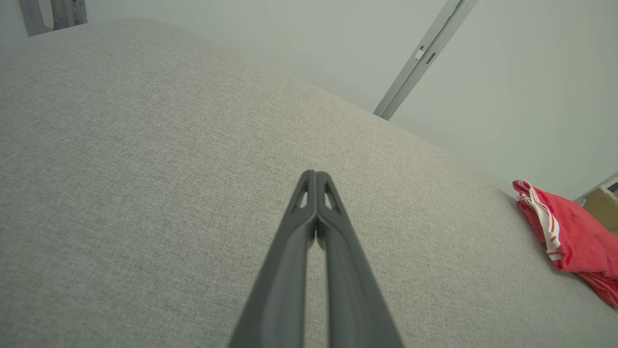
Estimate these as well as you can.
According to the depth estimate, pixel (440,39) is 645 mm from the camera.
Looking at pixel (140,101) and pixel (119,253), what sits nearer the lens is pixel (119,253).
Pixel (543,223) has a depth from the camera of 357 mm.
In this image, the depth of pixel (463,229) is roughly 296 mm.
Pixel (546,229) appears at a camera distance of 348 mm.
